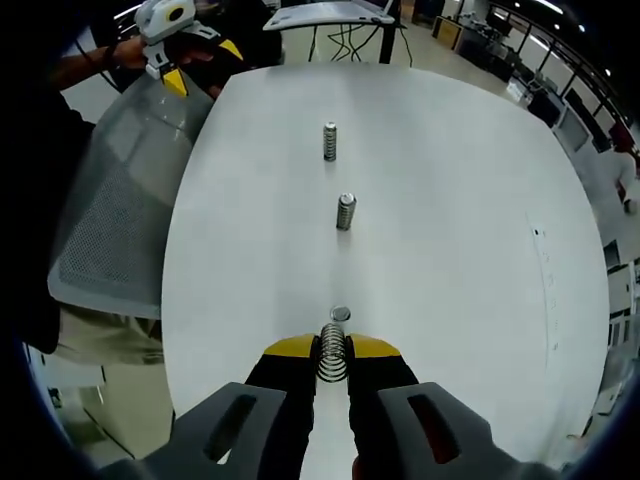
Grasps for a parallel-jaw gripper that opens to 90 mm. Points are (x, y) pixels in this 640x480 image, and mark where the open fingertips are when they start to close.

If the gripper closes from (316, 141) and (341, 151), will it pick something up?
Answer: Yes

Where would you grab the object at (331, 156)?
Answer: [[314, 144], [344, 144]]

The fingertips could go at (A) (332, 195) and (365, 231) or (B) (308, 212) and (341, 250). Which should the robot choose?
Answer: A

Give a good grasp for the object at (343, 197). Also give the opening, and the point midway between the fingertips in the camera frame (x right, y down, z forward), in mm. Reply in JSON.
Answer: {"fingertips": [[326, 212], [364, 218]], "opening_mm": 37, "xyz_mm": [17, -28, 207]}

